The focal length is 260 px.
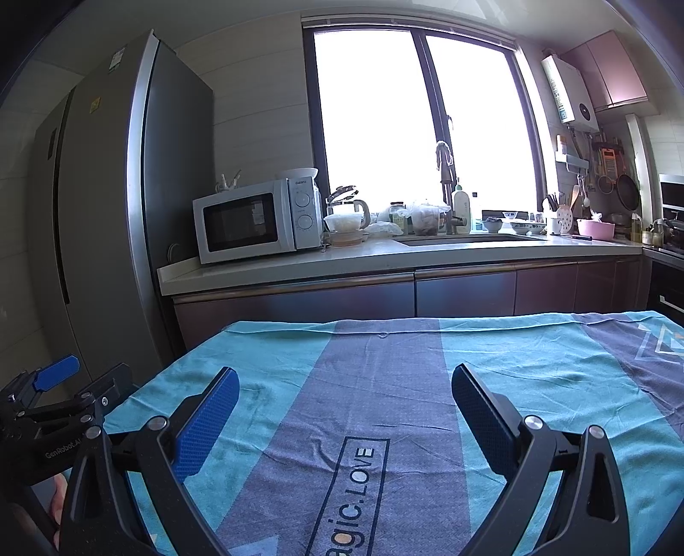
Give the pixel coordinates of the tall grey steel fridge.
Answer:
[107,213]

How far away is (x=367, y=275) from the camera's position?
697mm

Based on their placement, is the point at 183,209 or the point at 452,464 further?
the point at 183,209

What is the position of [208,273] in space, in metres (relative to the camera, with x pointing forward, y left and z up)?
(0.734, 0.421, 0.070)

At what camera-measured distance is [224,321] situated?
0.72 metres

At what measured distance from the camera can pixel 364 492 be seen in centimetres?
15.2

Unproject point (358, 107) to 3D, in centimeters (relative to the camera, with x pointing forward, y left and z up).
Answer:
(116.3, -7.6, 103.0)

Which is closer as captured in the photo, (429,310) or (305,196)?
(429,310)

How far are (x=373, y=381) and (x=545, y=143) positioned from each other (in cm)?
192.5

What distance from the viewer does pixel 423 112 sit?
1169mm

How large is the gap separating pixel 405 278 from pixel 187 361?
0.56 metres

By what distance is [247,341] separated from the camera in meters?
0.42

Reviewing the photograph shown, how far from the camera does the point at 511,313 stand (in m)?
0.73

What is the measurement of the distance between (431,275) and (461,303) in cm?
13.0

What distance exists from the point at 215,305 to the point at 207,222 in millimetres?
352

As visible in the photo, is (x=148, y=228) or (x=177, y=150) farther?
(x=177, y=150)

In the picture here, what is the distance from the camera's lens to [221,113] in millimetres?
1025

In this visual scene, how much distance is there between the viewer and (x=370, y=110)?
3.837 feet
